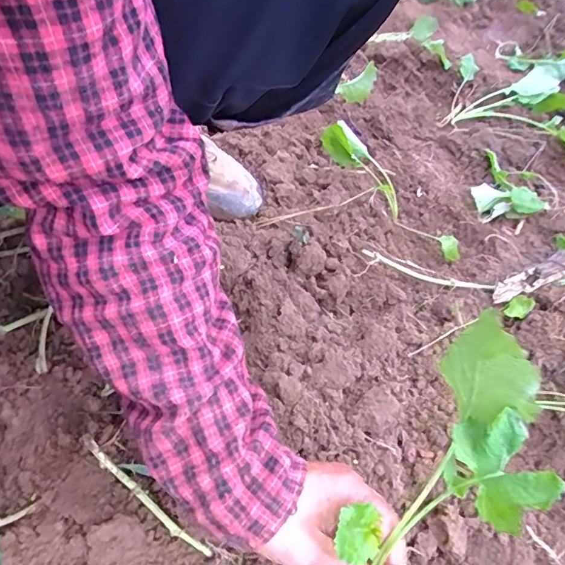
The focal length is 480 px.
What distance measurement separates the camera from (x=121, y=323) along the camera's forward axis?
293 millimetres

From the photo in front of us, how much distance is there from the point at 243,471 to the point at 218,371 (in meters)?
0.061

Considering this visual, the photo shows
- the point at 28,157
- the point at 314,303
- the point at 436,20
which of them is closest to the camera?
the point at 28,157

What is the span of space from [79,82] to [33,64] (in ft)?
0.065

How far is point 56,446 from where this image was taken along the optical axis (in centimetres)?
45.4

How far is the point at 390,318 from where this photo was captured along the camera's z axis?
0.550 meters

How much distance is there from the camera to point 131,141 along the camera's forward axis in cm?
24.5

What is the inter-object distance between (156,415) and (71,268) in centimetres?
10.7

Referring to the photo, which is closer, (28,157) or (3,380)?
(28,157)

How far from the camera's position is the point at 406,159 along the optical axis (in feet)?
2.367

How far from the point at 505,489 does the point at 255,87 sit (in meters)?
0.254

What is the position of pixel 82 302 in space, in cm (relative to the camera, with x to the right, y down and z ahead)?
(-12.3, 1.2, 29.9)

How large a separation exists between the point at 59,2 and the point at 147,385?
0.682ft

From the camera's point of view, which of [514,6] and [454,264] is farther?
[514,6]

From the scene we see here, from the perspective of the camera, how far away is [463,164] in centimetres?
77.2

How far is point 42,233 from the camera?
0.287 meters

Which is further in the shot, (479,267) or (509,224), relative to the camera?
(509,224)

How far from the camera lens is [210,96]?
275mm

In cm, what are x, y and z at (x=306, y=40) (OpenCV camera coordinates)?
(1.3, -12.7, 25.2)

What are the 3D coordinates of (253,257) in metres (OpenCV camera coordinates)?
(-0.033, -0.029, 0.566)

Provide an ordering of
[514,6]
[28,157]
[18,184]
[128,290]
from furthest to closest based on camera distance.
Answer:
[514,6] > [128,290] > [18,184] > [28,157]

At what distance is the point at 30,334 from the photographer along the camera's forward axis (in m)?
0.476

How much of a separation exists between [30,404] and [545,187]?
2.555ft
